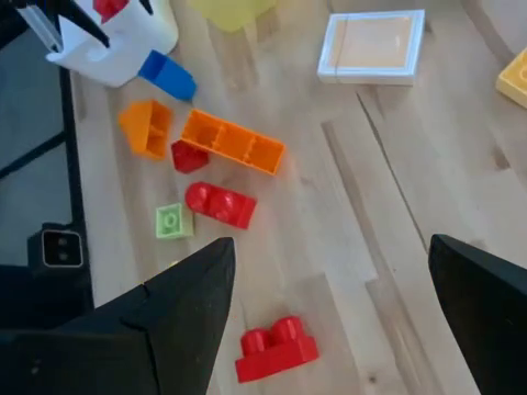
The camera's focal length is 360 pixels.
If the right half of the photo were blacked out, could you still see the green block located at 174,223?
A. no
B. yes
B
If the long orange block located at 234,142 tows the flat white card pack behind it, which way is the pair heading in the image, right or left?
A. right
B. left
B
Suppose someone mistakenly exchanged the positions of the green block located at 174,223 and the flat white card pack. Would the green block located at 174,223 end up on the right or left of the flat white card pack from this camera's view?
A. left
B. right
B
